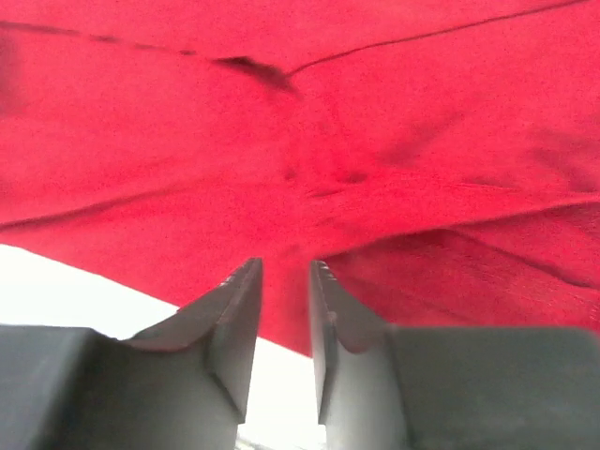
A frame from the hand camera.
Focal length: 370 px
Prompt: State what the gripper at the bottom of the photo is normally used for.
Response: Grasping and holding objects

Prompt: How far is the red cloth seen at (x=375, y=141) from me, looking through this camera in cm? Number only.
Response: 16.1

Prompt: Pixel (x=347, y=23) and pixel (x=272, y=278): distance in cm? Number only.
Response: 12.3

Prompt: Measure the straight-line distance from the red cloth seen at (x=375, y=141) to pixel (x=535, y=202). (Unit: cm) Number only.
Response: 7.0

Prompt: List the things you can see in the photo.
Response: A wrinkled red cloth on a white surface, with two dark gripper fingers in front.

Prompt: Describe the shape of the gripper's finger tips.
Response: Narrow and tapered

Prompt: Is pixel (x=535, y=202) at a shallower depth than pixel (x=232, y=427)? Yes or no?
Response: No

